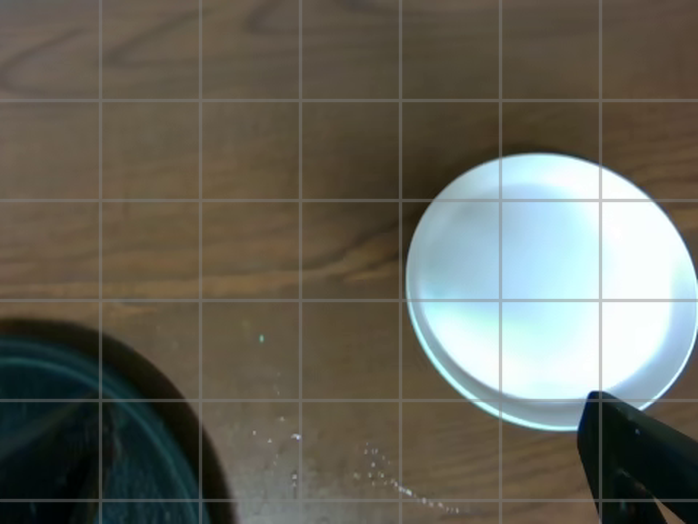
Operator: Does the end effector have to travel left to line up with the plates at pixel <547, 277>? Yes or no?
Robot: No
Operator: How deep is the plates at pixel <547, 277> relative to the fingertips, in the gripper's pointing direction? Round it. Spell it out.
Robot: Twenty-three centimetres
